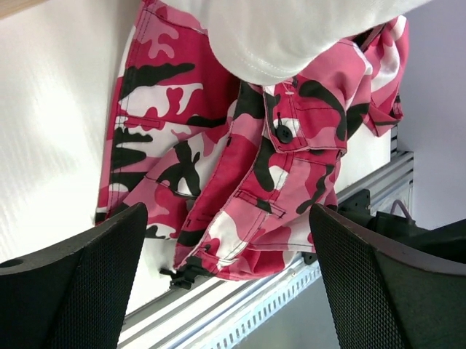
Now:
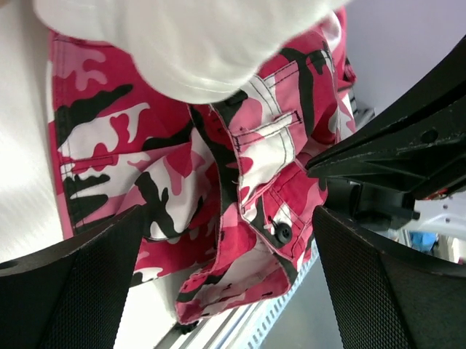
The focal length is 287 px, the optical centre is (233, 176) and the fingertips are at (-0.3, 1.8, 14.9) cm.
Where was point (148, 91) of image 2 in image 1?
[206, 74]
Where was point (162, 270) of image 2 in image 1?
[174, 232]
